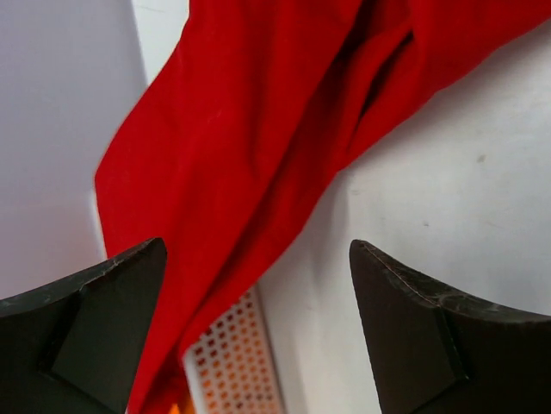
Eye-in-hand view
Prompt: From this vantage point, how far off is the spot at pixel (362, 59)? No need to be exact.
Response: 187 mm.

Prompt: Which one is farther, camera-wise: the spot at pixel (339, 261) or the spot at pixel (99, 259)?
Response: The spot at pixel (99, 259).

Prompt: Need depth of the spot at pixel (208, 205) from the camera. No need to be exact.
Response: 211 mm.

